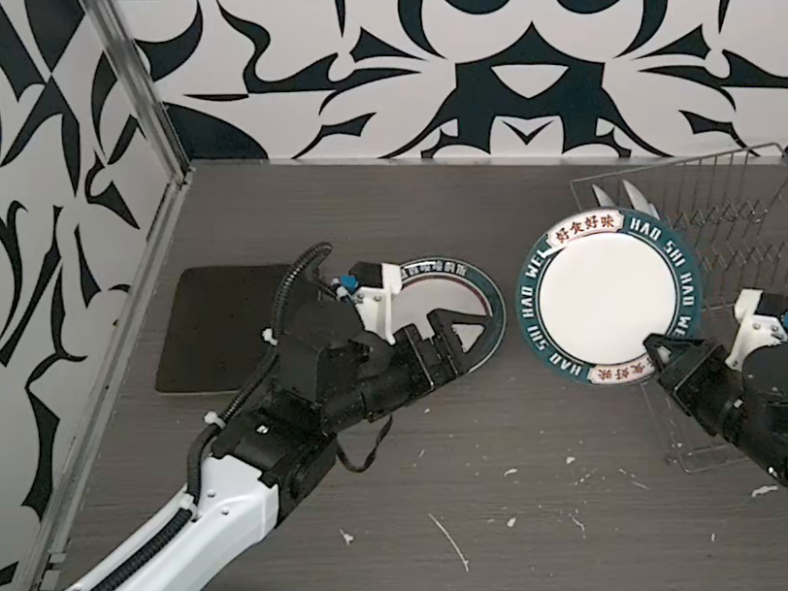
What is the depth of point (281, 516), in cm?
58.5
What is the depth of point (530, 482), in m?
0.897
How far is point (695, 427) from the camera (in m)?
0.715
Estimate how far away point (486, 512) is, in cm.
87.3
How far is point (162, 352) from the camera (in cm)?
99.0
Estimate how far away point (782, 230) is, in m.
1.099
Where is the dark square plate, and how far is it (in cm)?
(195, 295), 104.9 cm
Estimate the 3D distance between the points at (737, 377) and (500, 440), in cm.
36.1
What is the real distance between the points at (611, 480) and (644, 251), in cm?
29.3
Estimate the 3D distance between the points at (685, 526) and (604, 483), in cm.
10.4
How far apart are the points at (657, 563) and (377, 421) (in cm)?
38.7
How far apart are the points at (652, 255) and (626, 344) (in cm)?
10.1
